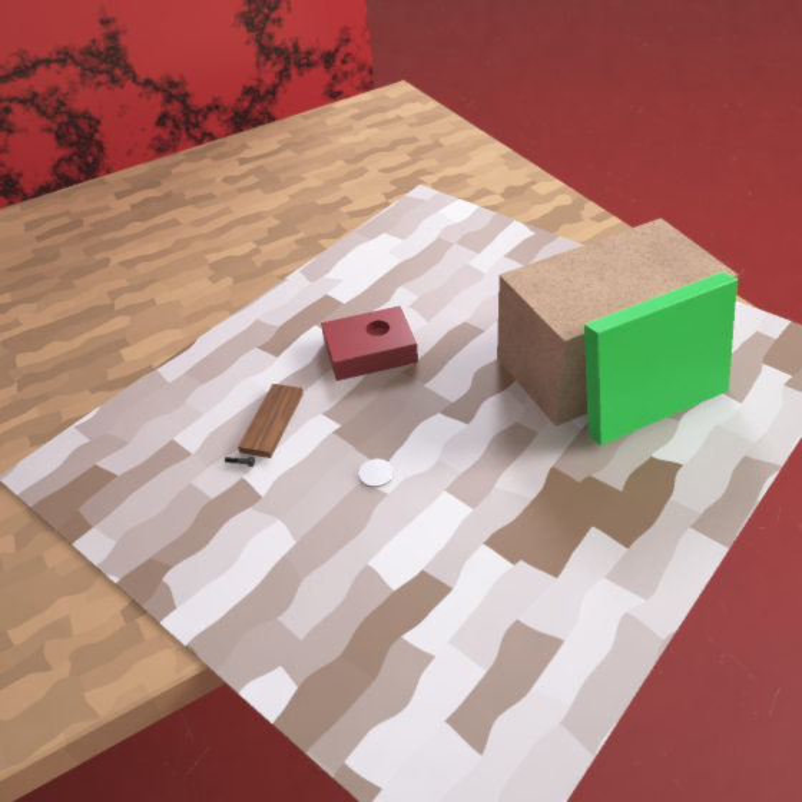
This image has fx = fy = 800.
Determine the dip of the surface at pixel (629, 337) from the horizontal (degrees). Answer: 77
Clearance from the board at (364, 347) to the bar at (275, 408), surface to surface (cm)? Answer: 2.6
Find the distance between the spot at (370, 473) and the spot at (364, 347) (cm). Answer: 10.8
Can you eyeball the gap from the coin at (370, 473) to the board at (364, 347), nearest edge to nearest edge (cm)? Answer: 8.4
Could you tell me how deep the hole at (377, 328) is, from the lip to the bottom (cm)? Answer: 0.7
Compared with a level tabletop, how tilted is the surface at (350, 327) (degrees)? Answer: 0
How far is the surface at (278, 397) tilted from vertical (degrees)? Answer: 90
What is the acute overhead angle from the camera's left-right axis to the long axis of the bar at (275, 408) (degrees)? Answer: 74
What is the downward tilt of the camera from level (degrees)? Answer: 45
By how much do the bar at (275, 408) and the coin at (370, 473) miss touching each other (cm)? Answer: 6.3
